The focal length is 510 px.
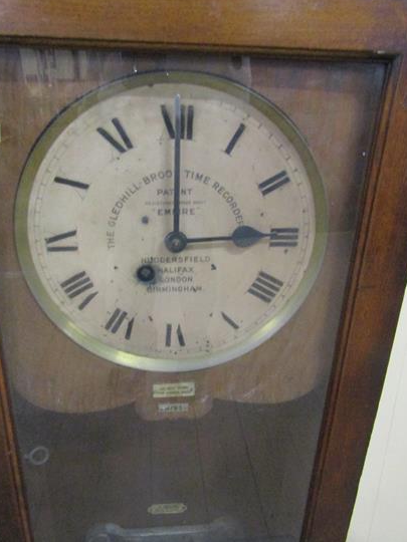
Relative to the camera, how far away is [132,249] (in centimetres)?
64

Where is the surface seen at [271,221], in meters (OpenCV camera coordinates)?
(0.09, -0.06, 0.65)

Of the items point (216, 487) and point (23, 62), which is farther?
point (216, 487)

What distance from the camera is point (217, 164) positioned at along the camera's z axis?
2.01 feet

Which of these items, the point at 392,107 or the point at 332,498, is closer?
the point at 392,107

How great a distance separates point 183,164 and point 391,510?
93 cm

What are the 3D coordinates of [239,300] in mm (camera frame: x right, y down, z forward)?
(49, 40, 687)

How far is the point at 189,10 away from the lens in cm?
48

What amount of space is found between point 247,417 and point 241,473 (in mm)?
125

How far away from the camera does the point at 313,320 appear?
0.70 metres

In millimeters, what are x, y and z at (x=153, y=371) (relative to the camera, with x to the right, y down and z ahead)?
(-72, 145, 721)

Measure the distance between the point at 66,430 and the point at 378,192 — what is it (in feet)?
1.82

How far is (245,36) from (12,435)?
55 centimetres

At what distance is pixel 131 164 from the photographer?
23.7 inches

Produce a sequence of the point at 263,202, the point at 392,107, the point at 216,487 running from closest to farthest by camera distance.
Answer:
the point at 392,107
the point at 263,202
the point at 216,487

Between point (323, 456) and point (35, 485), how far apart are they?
42cm

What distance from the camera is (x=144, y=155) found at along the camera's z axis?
23.7 inches

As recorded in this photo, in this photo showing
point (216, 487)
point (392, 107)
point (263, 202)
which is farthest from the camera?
point (216, 487)

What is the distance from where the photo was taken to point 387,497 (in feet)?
3.59

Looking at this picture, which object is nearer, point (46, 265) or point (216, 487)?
point (46, 265)

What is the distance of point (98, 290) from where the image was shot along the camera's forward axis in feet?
2.16

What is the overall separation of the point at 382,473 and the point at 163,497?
1.62 ft

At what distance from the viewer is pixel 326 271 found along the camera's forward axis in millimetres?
670
